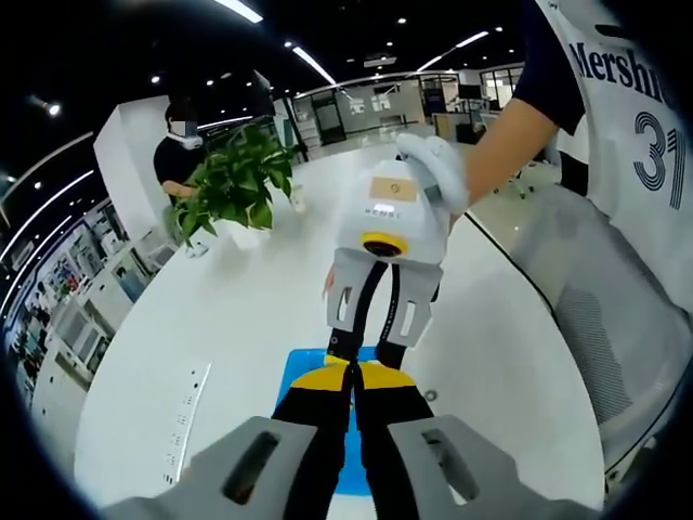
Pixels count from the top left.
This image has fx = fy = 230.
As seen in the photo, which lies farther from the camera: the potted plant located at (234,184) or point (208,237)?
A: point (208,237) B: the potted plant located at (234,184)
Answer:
A: point (208,237)
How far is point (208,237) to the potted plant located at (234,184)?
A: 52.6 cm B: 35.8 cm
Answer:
A: 52.6 cm
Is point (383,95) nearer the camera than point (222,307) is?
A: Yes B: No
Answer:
B: No
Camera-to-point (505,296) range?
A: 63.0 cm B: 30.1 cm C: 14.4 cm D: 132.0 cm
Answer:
B: 30.1 cm
